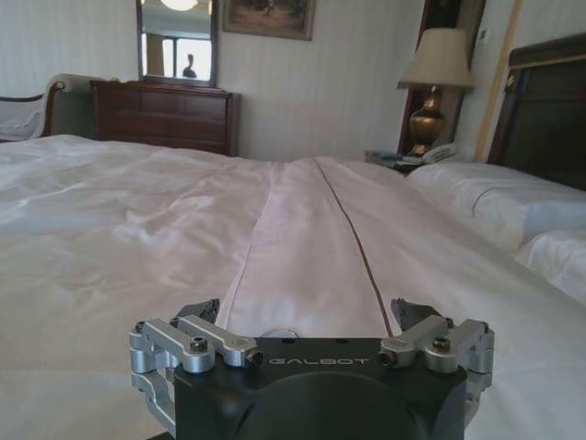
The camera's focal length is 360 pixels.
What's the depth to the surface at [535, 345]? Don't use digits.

one foot

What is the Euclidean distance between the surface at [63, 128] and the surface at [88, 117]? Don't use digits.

one foot

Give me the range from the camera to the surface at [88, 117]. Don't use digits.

eleven feet

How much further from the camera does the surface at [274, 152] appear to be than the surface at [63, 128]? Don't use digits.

two feet

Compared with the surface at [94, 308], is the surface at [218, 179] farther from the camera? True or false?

true

